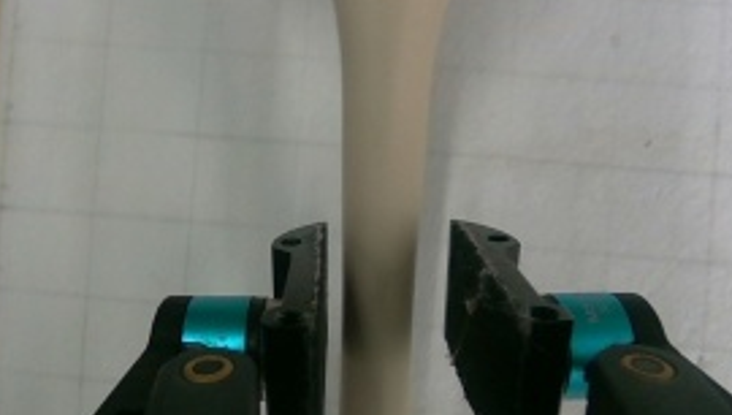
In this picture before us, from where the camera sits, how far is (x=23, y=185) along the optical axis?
13.7 cm

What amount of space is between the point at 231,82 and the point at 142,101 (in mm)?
22

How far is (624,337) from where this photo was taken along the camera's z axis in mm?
72

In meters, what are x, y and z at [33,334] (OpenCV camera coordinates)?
(-0.079, 0.030, 0.133)

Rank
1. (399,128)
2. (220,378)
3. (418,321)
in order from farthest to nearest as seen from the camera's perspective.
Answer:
(418,321) → (399,128) → (220,378)

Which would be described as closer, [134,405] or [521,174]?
[134,405]

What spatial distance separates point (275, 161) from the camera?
0.453 ft

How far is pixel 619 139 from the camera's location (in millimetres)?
140

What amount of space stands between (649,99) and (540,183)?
0.031 metres

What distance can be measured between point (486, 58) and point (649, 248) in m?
0.057

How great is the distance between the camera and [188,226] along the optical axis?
13.6 cm

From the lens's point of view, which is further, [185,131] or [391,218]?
[185,131]

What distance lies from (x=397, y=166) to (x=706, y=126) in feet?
0.302

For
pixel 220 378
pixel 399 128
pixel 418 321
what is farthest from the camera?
pixel 418 321

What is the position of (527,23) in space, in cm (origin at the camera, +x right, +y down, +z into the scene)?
(3.7, -4.2, 14.2)

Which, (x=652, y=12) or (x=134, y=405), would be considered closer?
(x=134, y=405)

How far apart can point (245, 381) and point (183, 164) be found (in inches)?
3.49

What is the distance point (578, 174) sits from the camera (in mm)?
139

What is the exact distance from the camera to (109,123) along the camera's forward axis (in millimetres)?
138

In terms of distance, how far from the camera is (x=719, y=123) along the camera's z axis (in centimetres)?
14.0

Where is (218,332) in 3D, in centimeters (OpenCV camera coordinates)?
(-1.8, 1.5, 7.1)

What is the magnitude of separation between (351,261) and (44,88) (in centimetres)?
9.7

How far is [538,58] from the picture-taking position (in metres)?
0.141
